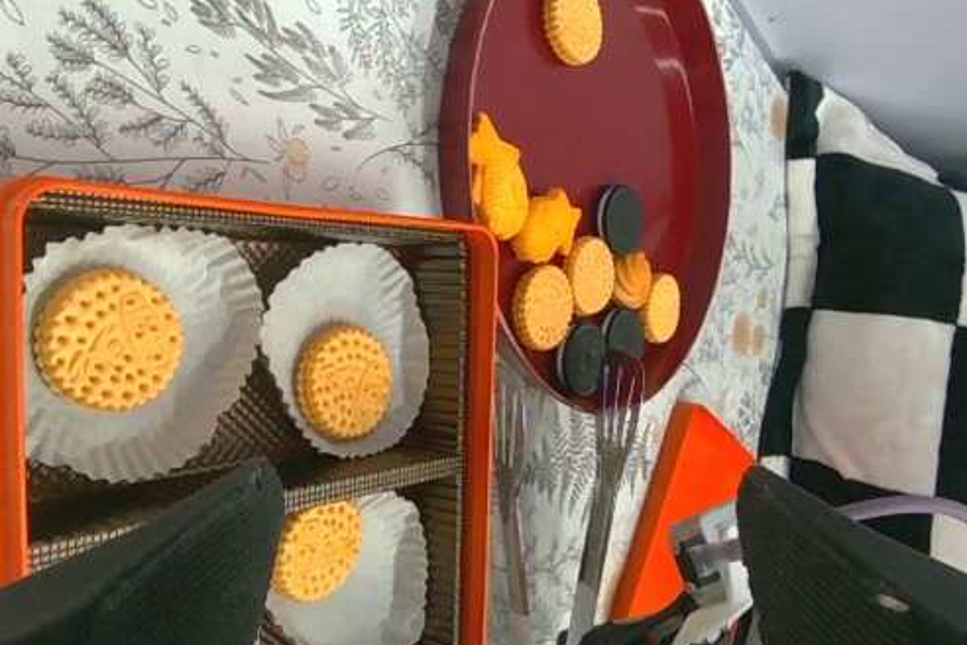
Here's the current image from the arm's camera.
From the camera's viewpoint, on which side of the round orange biscuit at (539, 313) is the swirled orange cookie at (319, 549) not located: right or left? right
In a left-right flipped copy of this picture, which side would the round orange biscuit be on relative to the swirled orange cookie, left or right? left
Viewing this photo on a small screen that starts at the top and scrolls down, which of the swirled orange cookie or the round orange biscuit comes into view last? the swirled orange cookie
